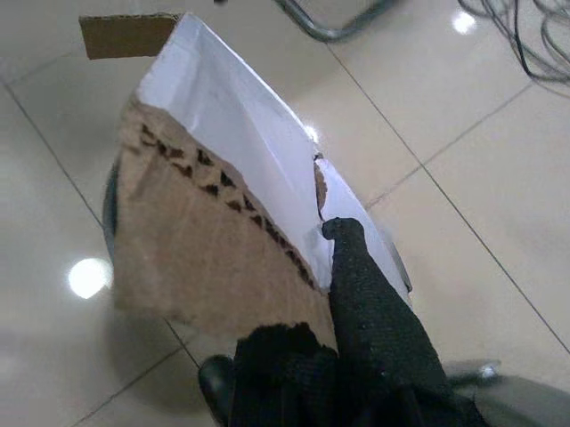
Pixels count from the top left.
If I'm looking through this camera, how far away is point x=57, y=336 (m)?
Approximately 0.557 m
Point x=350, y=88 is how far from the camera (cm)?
Approximately 72.0 cm
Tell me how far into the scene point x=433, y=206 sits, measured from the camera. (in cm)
Approximately 69.4 cm
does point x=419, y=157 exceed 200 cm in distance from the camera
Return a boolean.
False
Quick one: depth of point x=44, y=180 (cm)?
Approximately 60.4 cm
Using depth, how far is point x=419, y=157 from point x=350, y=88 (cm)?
Approximately 19.3 cm
